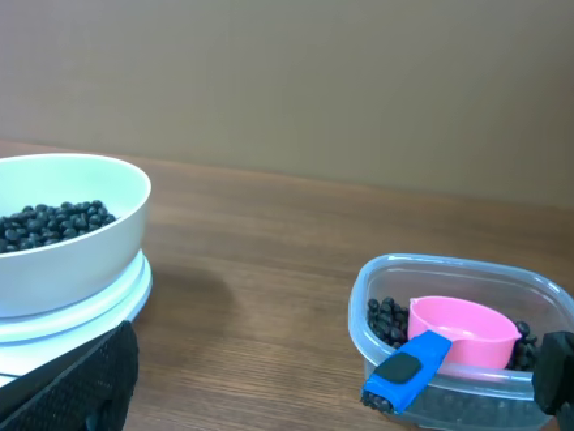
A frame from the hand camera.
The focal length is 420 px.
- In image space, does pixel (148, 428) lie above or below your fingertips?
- Below
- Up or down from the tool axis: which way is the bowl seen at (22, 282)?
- Down
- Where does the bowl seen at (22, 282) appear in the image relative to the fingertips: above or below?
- Above
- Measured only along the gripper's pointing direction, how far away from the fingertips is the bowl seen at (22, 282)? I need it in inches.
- About 5.5 inches
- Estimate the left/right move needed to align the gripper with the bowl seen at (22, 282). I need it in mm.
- Left: 199 millimetres
